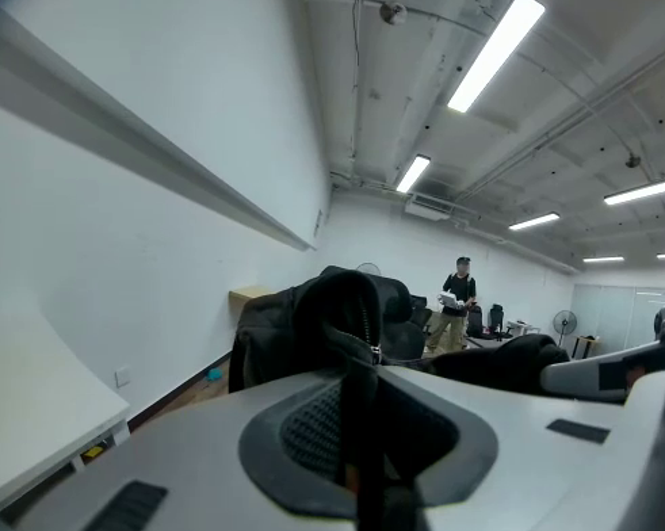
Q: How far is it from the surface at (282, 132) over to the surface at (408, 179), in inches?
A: approximately 83.1 in
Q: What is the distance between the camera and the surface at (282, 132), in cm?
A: approximately 161.9 cm
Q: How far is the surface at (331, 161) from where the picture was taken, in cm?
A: approximately 351.9 cm
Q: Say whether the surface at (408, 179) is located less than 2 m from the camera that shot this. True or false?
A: false
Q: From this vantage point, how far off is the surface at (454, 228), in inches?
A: approximately 171.8 in
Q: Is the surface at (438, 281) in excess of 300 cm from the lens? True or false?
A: true
